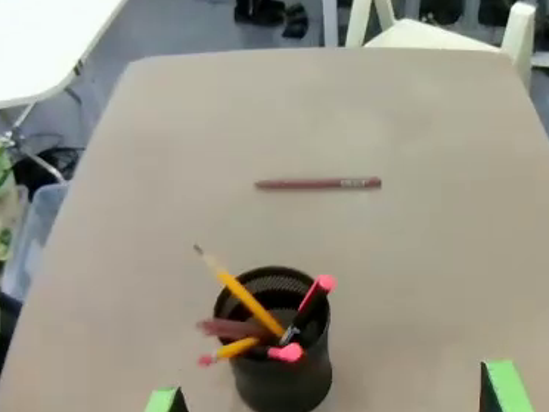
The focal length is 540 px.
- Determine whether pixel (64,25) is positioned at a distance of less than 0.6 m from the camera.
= Nope.
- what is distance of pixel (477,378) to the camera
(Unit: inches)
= 16.4
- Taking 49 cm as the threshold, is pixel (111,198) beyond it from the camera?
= Yep.
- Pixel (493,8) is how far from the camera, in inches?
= 92.6
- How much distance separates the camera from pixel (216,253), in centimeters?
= 54.2
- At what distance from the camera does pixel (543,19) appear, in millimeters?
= 2334
